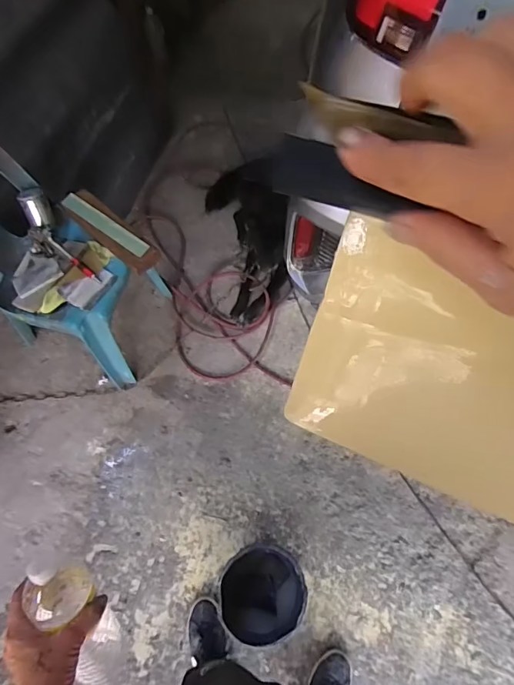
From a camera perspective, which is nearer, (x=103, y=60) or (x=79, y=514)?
(x=79, y=514)

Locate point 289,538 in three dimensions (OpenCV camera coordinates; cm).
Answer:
(9.8, 58.6, 133.7)

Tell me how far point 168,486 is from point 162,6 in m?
2.04

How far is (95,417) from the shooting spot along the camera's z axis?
1.44m

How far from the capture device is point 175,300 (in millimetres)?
1671

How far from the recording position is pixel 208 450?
1462 mm

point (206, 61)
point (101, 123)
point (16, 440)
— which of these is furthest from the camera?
point (206, 61)

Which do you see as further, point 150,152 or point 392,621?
point 150,152

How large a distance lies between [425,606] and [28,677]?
45.66 inches

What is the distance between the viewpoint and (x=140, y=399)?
5.010 ft

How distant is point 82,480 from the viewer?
4.517 feet

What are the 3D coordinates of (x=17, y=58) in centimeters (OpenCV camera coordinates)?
(-72.4, -85.9, 135.1)

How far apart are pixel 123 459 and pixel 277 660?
2.318ft

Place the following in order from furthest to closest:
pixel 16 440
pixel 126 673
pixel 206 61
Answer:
pixel 206 61, pixel 16 440, pixel 126 673

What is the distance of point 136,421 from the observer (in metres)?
1.48

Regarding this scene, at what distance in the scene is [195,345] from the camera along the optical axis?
159.0 centimetres

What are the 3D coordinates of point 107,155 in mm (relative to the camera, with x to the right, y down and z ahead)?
(-552, -689, 1650)

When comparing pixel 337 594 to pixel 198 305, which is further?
pixel 198 305

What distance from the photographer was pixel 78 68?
1.51m

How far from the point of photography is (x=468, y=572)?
1.32 meters

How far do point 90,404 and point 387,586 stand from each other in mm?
1102

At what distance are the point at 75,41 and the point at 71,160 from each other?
1.251ft

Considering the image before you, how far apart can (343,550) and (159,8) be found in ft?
7.57
